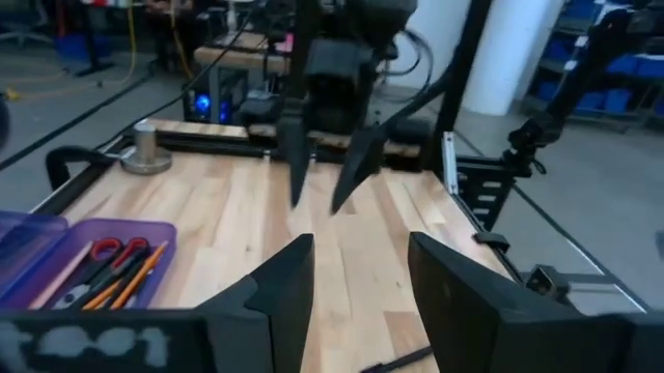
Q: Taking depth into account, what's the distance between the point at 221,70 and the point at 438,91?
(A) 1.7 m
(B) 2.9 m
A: (A)
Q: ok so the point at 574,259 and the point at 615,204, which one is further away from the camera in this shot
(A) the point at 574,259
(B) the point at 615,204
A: (B)
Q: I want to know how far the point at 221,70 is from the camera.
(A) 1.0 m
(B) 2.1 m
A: (B)
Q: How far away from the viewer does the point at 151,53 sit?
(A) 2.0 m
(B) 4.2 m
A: (B)
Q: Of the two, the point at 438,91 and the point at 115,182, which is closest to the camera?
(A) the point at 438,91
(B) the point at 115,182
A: (B)
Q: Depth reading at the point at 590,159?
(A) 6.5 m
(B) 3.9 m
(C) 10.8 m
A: (B)
